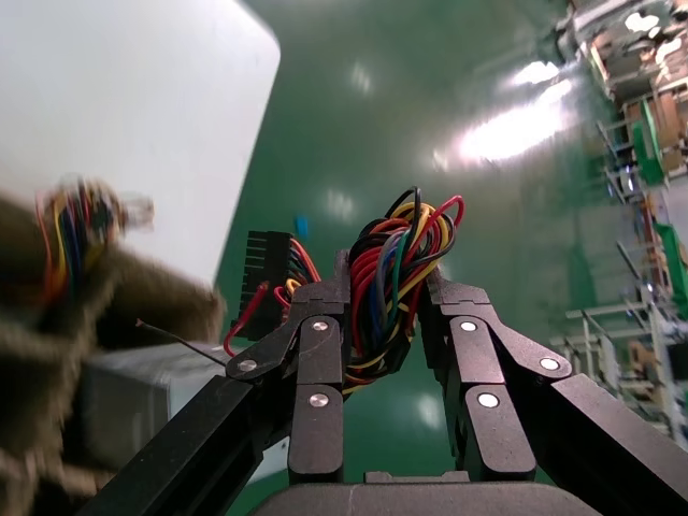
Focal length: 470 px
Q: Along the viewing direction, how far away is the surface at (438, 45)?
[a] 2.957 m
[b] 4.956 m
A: a
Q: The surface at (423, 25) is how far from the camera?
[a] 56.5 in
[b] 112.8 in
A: b
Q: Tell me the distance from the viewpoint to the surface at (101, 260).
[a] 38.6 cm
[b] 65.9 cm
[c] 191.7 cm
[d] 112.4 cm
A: a
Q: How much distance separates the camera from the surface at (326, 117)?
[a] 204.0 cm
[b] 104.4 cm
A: a
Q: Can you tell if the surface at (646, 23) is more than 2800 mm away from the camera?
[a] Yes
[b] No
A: a
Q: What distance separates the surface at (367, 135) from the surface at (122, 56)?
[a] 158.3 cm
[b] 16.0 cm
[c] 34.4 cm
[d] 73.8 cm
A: a
